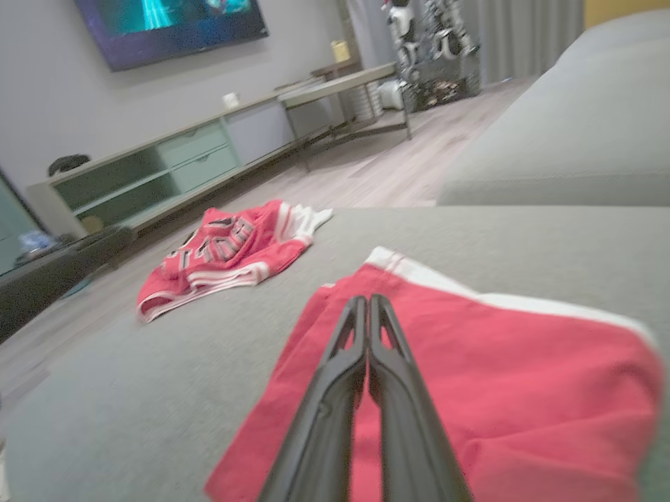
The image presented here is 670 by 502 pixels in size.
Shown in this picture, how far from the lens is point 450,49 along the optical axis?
301.2cm

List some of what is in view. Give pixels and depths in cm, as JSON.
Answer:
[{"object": "TV", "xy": [175, 21], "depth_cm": 228.8}, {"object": "low sideboard", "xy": [161, 167], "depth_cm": 208.5}]

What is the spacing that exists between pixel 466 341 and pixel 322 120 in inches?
114.78

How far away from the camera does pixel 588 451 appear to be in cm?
9.4

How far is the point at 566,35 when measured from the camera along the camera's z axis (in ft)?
9.27

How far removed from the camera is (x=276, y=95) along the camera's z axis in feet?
8.43

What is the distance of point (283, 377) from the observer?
0.16 m

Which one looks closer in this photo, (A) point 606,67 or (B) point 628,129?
(B) point 628,129

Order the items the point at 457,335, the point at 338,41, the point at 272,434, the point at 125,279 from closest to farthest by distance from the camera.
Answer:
1. the point at 272,434
2. the point at 457,335
3. the point at 125,279
4. the point at 338,41

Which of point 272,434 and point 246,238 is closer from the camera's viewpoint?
point 272,434

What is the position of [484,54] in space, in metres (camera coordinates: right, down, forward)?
(1.408, -1.857, 3.257)

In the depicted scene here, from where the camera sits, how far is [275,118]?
258.3 cm

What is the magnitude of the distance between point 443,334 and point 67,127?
2428 mm

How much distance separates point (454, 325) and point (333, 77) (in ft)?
10.15

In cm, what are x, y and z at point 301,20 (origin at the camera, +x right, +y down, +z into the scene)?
(-28.0, -199.0, 313.4)

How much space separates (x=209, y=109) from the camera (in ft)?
8.43

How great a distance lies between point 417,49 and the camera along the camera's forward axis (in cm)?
333.2

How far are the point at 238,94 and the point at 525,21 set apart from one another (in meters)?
2.52
